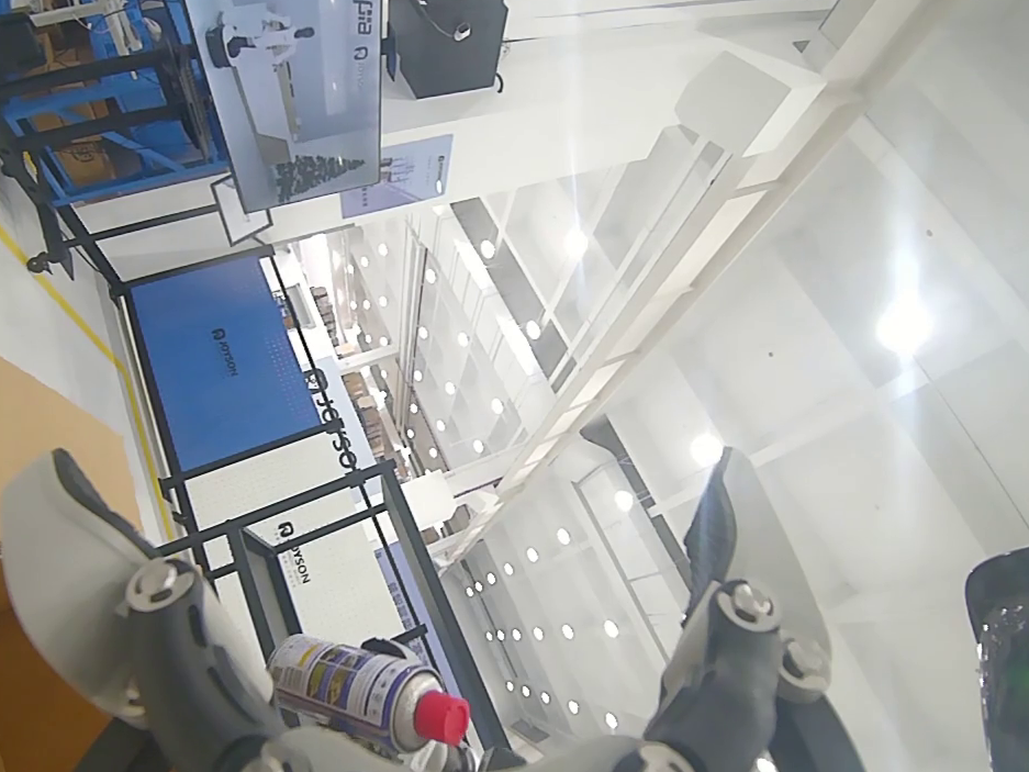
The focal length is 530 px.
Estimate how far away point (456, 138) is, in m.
3.52
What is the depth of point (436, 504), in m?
6.03
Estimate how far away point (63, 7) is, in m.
2.27
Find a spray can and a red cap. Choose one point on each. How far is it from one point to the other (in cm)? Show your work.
Spray can: pixel (390, 702), depth: about 38.4 cm
Red cap: pixel (444, 718), depth: about 37.0 cm
Offset across the image: about 4.1 cm
Depth offset = 38.4 - 37.0 = 1.4 cm
Distance = sqrt(offset across the image^2 + depth offset^2) = sqrt(4.1^2 + 1.4^2) = 4.3 cm
